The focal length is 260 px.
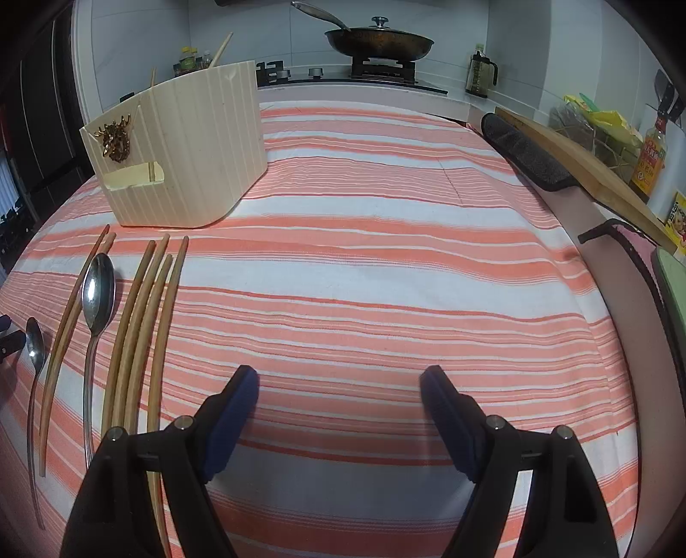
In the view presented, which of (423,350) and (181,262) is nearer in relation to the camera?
(423,350)

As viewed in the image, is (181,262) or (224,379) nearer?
(224,379)

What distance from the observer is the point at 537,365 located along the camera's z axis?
113mm

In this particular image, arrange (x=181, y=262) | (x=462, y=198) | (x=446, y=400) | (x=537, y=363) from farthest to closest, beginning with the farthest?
(x=462, y=198) → (x=181, y=262) → (x=537, y=363) → (x=446, y=400)

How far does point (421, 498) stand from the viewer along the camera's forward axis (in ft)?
0.266

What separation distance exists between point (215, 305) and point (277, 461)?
0.093 meters

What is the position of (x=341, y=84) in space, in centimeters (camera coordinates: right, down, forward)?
(0.5, -44.4, 42.2)

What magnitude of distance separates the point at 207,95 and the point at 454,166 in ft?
0.837

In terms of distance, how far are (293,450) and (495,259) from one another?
169 millimetres

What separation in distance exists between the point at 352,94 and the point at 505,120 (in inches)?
12.10

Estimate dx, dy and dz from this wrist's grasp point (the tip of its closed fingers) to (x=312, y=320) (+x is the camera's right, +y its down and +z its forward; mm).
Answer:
(-14, -24, 6)

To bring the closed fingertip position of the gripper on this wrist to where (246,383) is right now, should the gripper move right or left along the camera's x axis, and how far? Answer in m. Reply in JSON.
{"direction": "left", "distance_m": 0.038}

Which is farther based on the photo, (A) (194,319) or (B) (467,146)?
(B) (467,146)

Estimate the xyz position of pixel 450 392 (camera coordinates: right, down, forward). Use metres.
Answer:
(0.042, 0.036, 0.089)

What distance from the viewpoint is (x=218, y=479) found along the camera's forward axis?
8.5cm

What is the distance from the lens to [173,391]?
108 millimetres

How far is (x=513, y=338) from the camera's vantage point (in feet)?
0.407

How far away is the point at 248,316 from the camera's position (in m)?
0.137

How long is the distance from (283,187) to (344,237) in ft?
0.304

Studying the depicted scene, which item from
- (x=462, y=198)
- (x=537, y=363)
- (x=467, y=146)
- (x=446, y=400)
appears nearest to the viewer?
(x=446, y=400)

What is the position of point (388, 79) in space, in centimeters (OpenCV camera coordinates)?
(13.4, -58.7, 52.4)

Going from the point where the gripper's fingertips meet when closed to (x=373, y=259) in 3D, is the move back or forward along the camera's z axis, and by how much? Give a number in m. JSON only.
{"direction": "forward", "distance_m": 0.031}

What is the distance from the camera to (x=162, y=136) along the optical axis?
123 millimetres

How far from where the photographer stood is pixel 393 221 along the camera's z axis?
18.4 cm

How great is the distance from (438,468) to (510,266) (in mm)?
138

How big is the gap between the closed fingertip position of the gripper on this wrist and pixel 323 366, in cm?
1.3

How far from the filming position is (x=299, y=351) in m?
0.125
